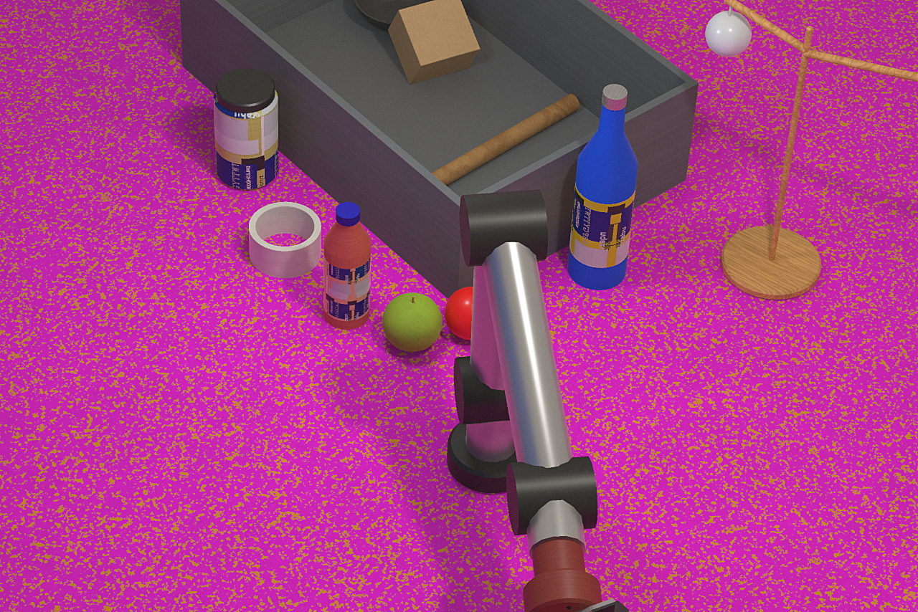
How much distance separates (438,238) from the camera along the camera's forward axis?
338.3cm

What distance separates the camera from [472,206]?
295.1 centimetres

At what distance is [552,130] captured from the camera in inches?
144.47

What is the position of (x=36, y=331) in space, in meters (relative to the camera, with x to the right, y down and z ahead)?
(-0.529, 0.032, 3.363)

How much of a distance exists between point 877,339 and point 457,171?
0.600 meters

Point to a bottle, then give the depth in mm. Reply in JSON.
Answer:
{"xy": [604, 199], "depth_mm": 3344}

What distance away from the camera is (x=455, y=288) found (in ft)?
11.173

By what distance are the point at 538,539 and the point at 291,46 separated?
3.780ft

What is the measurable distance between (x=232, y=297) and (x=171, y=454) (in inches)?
10.91

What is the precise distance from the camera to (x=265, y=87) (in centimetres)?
348.7

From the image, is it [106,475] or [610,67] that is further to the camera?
[610,67]

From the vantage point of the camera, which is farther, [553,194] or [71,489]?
[553,194]

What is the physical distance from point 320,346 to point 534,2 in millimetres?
636

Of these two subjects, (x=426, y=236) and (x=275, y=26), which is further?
(x=275, y=26)

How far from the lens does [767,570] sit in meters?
3.131

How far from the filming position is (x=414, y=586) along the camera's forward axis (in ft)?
10.151

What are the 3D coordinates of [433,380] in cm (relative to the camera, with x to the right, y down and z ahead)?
(-3.2, 9.3, 332.8)

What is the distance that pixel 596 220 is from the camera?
132.70 inches
